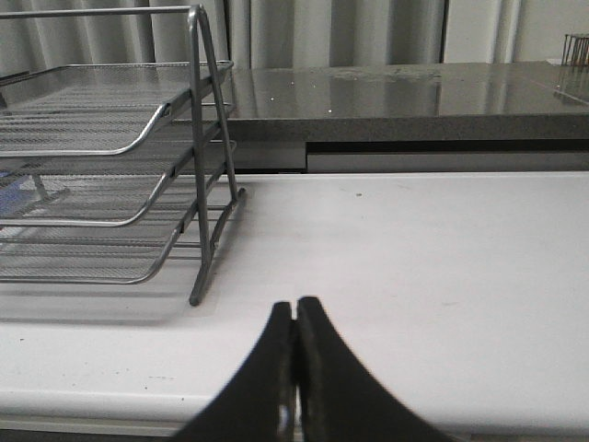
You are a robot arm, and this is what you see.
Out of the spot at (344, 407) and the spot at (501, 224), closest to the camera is the spot at (344, 407).
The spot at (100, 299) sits 456 mm from the camera.
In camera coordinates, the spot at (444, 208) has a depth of 620 mm.
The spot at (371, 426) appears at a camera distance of 62 mm.
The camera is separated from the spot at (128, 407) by 342 mm.
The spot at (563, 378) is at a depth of 346 mm.
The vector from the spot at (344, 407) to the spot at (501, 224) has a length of 568 mm.
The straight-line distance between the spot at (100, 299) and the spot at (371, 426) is 447 mm.
